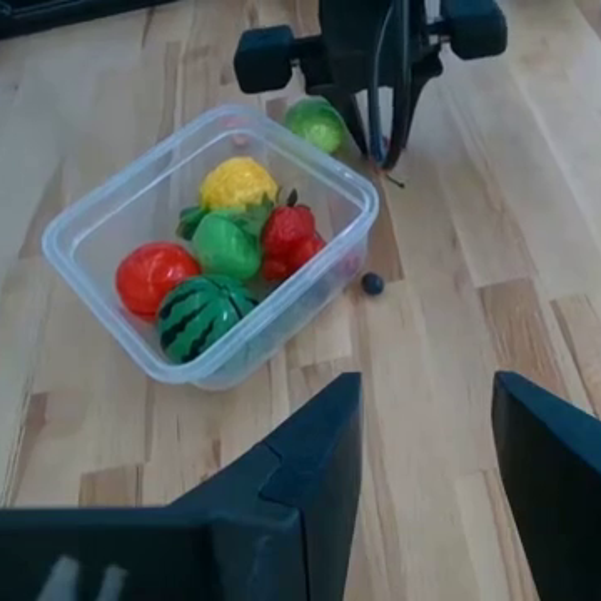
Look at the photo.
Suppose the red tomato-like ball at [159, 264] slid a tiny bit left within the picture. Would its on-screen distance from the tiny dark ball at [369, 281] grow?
yes
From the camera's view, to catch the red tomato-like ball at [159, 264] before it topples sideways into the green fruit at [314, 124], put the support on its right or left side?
right
